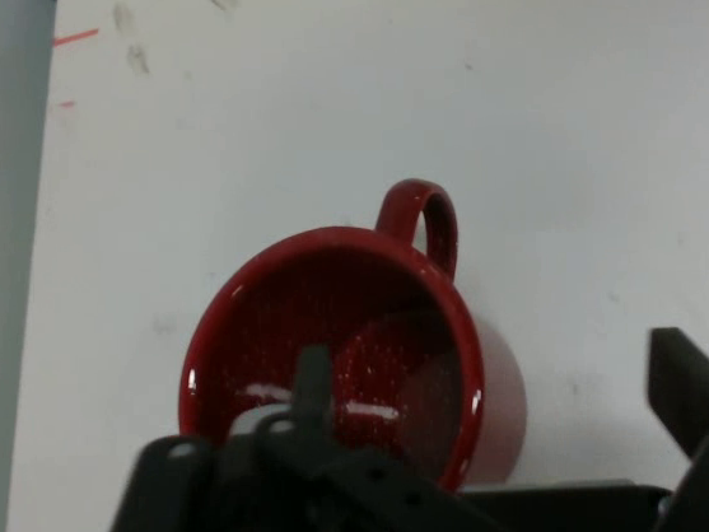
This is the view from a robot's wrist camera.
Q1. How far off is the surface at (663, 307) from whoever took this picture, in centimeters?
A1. approximately 28.0 centimeters

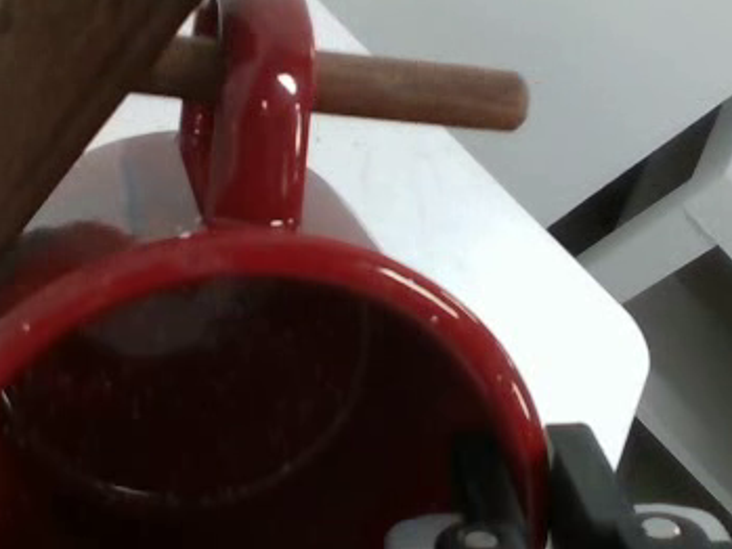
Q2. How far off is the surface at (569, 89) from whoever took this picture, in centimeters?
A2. approximately 113.3 centimeters

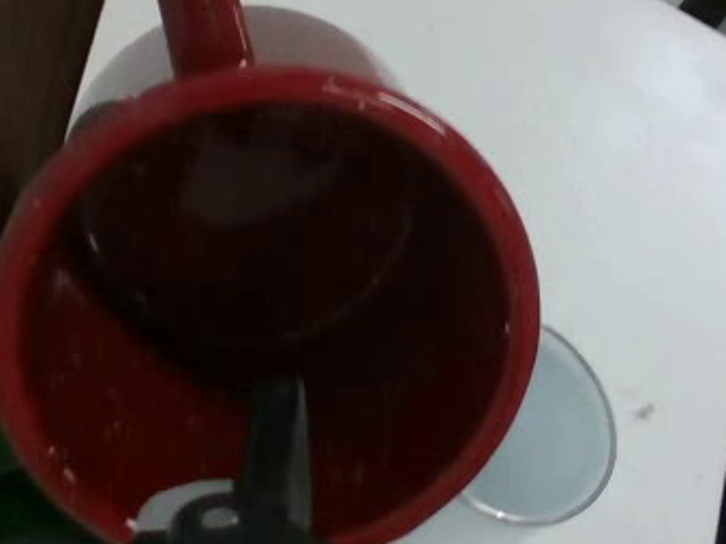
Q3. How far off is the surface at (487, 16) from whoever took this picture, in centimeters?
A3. approximately 70.5 centimeters

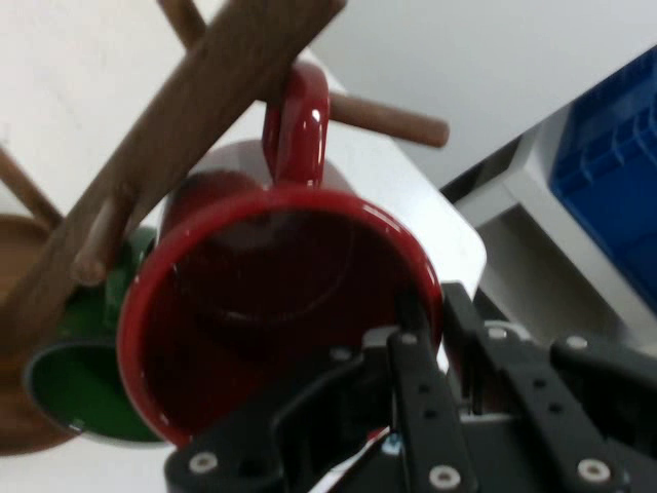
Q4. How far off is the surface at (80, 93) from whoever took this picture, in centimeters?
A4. approximately 48.1 centimeters

